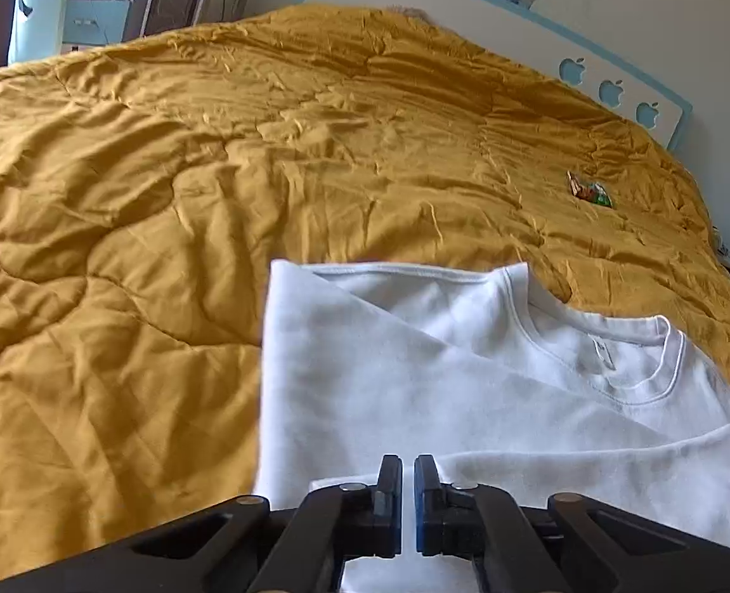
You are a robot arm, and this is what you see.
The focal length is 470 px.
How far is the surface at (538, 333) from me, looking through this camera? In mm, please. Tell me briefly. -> Relative to the camera, the surface at (538, 333) sits at a depth of 337 millimeters.
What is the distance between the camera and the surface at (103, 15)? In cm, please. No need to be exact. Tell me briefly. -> The depth of the surface at (103, 15) is 131 centimeters.
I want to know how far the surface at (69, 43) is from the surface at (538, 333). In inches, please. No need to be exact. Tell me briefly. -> The surface at (538, 333) lies at a distance from the surface at (69, 43) of about 75 inches.
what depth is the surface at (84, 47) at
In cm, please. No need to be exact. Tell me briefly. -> The distance between the lens and the surface at (84, 47) is 136 centimeters.
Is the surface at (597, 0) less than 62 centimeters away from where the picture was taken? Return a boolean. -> false
